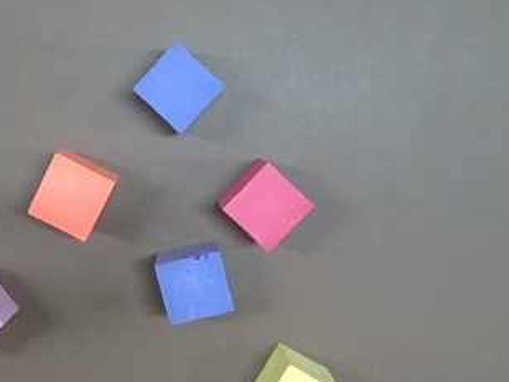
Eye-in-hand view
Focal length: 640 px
The blue block seen at [178, 86] is fixed in place; which horizontal direction should the orange block seen at [76, 188] be shifted to reach it?
Right
Horizontal direction for moving the blue cube seen at [193, 279] to the orange block seen at [76, 188]? (left/right)
Left
Compared with the blue block seen at [178, 86], is the orange block seen at [76, 188] down or up in the picture?
Down
